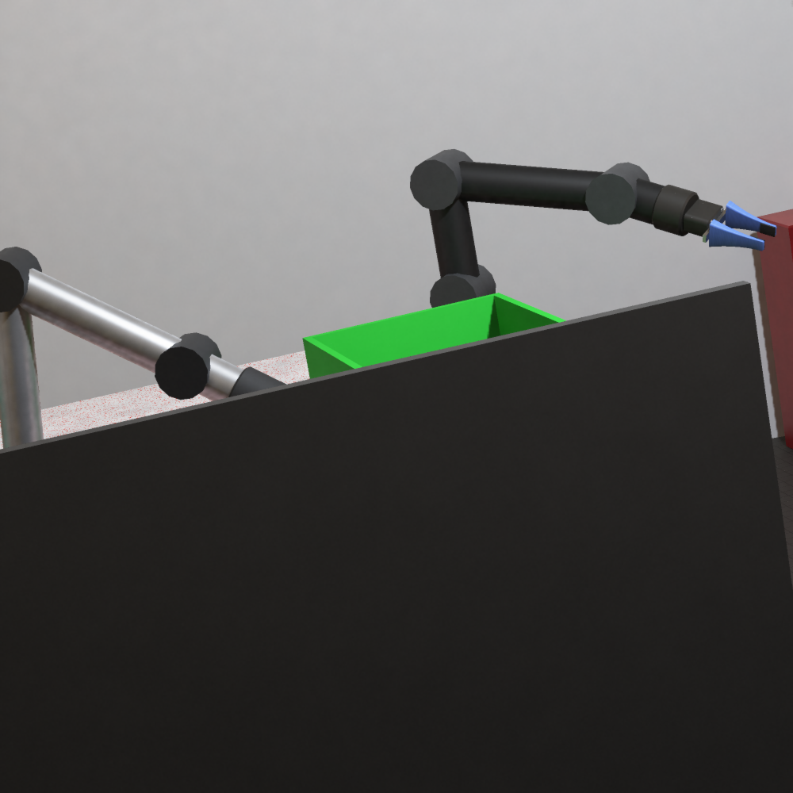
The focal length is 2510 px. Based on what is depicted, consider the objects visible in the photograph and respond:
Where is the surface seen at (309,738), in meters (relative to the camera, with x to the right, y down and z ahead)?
(-0.097, 0.380, 2.793)

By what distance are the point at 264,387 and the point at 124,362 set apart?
276.0 cm

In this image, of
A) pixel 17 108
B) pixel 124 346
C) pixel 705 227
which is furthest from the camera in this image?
pixel 17 108

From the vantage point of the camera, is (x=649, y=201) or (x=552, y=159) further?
(x=552, y=159)

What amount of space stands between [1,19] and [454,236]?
226.5 cm

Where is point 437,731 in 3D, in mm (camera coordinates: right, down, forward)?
(46, 378, 2832)

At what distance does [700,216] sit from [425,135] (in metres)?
2.221

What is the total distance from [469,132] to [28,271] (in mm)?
2712

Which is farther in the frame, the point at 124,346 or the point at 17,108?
the point at 17,108

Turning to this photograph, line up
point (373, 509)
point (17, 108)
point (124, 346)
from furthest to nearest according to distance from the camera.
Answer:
point (17, 108), point (124, 346), point (373, 509)

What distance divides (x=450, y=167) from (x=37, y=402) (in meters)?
0.801

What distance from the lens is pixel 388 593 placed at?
9.139 ft

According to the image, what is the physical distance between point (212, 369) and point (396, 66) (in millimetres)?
2671

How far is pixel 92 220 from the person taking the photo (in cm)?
581.0

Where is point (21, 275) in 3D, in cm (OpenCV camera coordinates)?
(-47.2, -15.2, 315.6)

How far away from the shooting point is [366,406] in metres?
2.739

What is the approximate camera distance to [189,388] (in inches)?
125.18

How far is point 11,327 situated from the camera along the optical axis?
3.189 metres

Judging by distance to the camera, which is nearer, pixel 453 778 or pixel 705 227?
pixel 453 778

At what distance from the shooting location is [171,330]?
5874 mm

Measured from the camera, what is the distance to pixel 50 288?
3.181 meters

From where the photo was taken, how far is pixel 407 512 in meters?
2.774

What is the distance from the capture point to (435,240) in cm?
377.2
